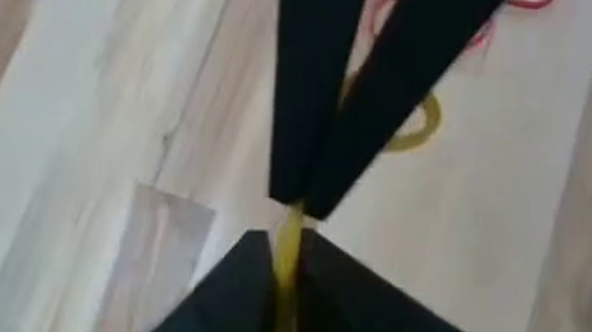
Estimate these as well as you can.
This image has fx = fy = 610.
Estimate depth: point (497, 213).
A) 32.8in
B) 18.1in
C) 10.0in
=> C
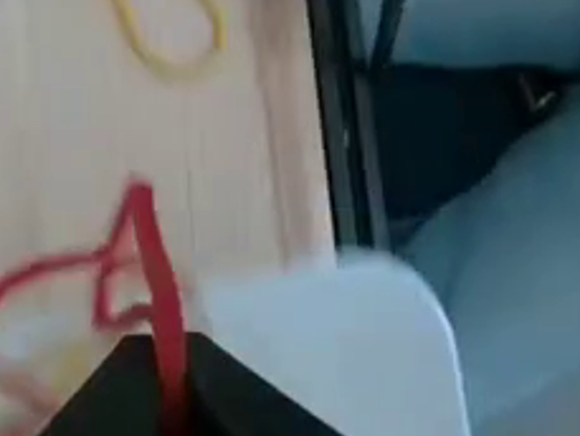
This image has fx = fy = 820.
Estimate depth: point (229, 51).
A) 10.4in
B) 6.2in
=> A
